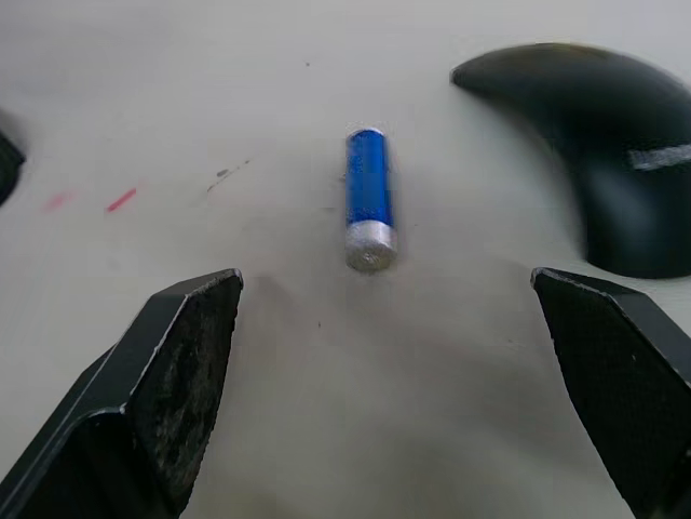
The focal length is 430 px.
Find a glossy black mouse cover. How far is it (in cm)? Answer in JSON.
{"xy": [629, 162], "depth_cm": 11.4}
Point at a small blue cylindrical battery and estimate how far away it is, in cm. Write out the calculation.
Pixel: (370, 233)
Opposite edges: (348, 200), (390, 200)
Apparent size = 390 − 348 = 42 px
True size ≈ 1.2 cm
Depth = focal length × true size ÷ apparent size = 430 × 1.2 ÷ 42 = 12.3 cm
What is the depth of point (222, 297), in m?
0.089
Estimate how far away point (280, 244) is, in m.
0.117
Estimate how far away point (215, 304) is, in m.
0.083
